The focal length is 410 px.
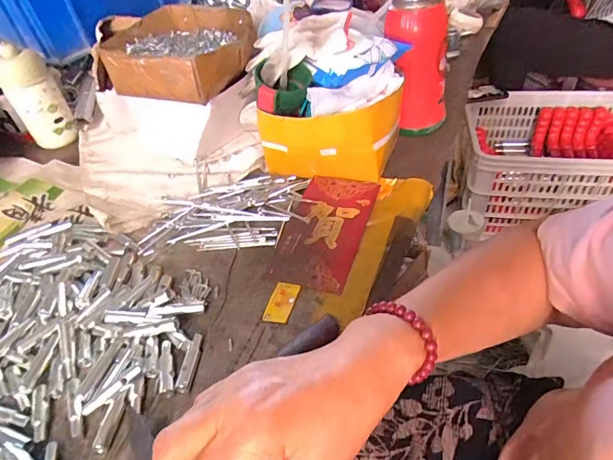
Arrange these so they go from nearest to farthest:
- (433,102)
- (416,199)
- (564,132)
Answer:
(416,199)
(433,102)
(564,132)

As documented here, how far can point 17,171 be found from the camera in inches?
24.44

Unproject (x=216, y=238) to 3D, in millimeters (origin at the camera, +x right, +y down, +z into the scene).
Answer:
(-102, 9, 476)

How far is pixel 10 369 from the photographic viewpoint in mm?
375

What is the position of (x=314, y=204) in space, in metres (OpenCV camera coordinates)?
(0.010, -0.030, 0.484)

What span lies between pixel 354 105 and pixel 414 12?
0.468 feet

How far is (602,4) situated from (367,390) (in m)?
1.57

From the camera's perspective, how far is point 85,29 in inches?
26.61

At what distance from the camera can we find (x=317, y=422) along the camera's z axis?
0.737 feet

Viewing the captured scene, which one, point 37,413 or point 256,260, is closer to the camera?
point 37,413

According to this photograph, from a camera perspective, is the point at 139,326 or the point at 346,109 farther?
the point at 346,109

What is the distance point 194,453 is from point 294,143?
35.9cm

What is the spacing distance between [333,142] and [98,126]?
1.425ft

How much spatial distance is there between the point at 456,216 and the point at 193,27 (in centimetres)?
72.9

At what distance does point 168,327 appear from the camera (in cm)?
37.5

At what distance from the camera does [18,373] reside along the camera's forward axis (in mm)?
373

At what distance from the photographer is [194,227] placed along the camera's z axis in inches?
19.24

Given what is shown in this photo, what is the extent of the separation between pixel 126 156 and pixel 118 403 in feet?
1.56

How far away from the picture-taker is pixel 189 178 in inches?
22.34

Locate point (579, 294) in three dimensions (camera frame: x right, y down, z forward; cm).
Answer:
(20.7, 4.9, 30.6)

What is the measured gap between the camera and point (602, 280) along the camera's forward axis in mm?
289

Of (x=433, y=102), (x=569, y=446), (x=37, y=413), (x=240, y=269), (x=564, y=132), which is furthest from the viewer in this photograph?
(x=564, y=132)

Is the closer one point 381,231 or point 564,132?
point 381,231
